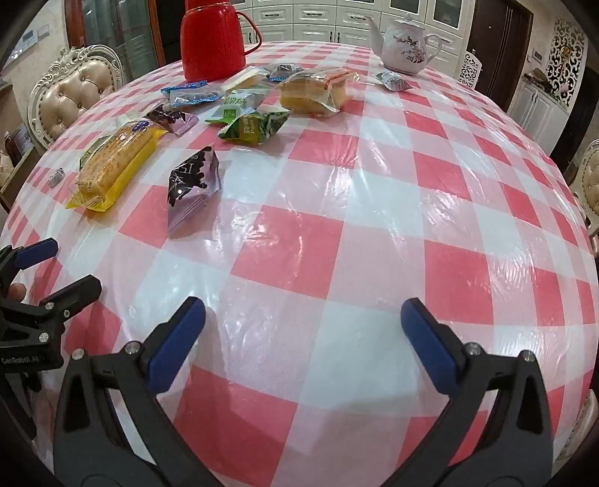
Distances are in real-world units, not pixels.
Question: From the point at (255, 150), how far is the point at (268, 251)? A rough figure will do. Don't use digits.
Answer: Eleven centimetres.

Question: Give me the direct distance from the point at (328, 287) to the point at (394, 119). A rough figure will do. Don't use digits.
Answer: Twenty-three centimetres.

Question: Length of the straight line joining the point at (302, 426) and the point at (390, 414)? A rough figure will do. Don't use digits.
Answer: Four centimetres.

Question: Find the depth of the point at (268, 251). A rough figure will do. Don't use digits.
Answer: Thirteen centimetres.

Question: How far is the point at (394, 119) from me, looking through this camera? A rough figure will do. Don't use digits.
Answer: Twenty-four centimetres.

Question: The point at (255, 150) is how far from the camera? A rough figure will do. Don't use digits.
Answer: Twenty centimetres.

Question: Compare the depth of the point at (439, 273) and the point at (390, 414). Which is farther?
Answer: The point at (439, 273).

